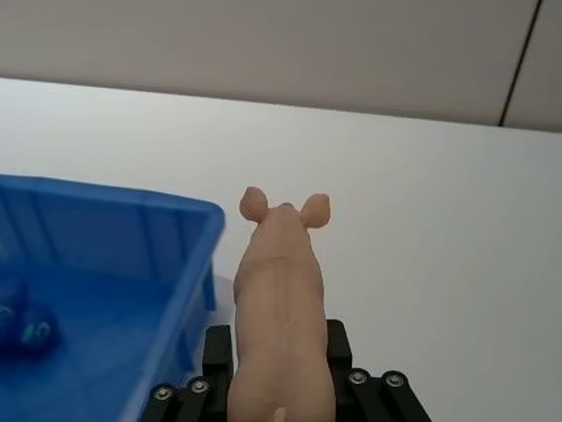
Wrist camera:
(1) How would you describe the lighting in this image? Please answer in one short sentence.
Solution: The scene is lit by soft, fairly even light without harsh shadows.
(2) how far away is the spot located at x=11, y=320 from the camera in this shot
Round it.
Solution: It's 28 cm away.
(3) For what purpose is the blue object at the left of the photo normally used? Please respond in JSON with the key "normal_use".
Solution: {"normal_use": "holding or storing items"}
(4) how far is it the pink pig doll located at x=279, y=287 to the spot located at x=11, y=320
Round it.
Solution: I get 20 cm.
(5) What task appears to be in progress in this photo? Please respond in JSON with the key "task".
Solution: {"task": "grasping and moving a toy pig, possibly to place it in or take it out of the bin"}
